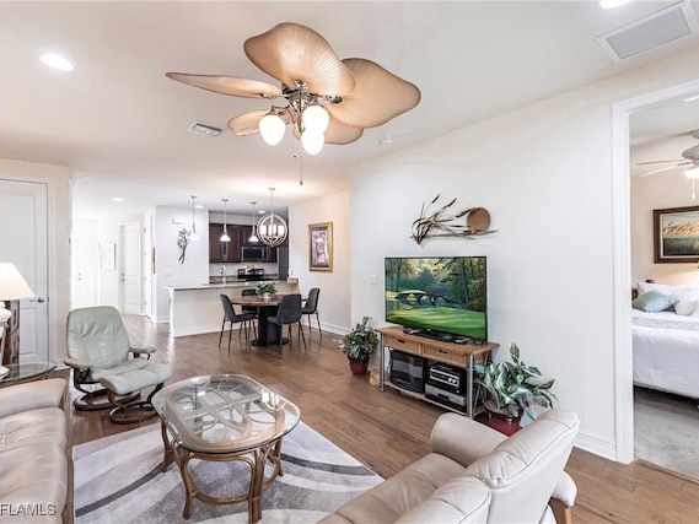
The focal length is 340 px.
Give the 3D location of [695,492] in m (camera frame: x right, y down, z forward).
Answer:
(2.08, 1.39, 1.96)

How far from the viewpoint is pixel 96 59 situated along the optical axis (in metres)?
2.20

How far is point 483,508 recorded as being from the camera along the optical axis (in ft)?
2.73

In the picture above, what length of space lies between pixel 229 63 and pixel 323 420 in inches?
113

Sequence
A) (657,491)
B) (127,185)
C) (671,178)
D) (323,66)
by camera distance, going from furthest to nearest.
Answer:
(127,185)
(671,178)
(657,491)
(323,66)

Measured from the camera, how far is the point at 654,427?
2715mm

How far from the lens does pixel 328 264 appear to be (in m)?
6.96

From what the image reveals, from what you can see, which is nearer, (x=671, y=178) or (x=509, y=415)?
(x=509, y=415)

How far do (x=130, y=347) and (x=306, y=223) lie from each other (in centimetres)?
457

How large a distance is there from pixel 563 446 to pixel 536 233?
2.07m

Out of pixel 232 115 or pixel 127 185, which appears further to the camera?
pixel 127 185

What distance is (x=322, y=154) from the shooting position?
4.12 m

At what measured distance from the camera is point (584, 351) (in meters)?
2.49

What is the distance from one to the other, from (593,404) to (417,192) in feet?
8.24

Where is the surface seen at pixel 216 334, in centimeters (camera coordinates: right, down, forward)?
(-253, 139, 666)

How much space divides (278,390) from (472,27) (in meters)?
3.59

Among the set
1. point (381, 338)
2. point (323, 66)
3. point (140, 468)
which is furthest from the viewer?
point (381, 338)

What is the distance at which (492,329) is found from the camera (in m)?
3.09

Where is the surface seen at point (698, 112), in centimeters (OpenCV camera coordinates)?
(307, -132, 286)

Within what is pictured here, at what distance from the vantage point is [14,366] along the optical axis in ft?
9.07

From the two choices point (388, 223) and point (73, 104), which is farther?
point (388, 223)

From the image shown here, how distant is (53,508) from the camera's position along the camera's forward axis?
1.37m

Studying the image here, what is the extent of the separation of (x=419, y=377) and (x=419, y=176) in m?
2.14
